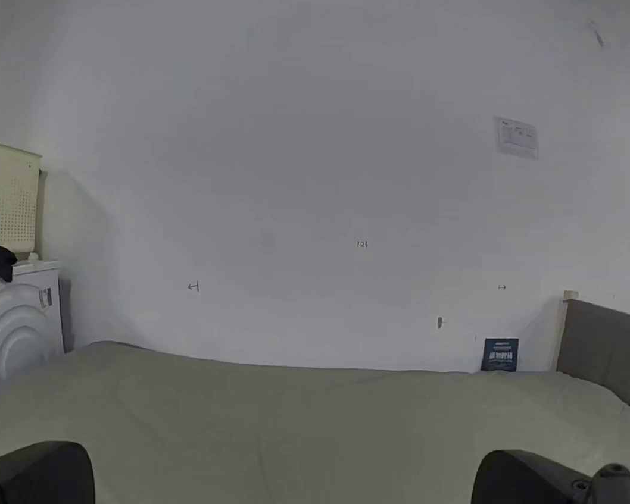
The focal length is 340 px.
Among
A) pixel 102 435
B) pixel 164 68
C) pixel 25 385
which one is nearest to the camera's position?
pixel 102 435

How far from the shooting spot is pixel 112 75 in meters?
1.249

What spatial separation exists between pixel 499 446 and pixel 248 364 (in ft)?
3.074

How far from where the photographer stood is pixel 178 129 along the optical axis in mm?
1257

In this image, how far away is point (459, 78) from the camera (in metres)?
1.263

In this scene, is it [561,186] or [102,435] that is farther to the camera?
[561,186]

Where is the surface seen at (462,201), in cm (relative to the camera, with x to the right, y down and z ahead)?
(58.9, -21.1, 126.8)

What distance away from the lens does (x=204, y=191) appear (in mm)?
1261

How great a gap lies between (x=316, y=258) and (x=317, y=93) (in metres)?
0.658

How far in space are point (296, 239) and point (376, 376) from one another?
578 mm

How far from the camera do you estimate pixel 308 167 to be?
126.2 centimetres

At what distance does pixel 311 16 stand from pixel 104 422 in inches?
64.23

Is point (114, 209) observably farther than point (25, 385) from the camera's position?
Yes

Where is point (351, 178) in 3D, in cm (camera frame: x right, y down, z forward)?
(13.8, -28.1, 126.4)

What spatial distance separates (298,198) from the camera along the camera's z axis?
1262 millimetres

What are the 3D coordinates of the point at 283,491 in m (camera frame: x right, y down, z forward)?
(-0.049, 0.423, 0.496)

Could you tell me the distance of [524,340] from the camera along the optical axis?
1269 millimetres

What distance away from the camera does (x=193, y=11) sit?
1.248m

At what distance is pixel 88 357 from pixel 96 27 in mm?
1599

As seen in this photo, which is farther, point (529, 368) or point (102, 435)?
point (529, 368)

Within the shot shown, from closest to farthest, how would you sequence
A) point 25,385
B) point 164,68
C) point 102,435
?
1. point 102,435
2. point 25,385
3. point 164,68

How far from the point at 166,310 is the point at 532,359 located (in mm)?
1597

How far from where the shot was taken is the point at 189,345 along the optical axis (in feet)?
4.118
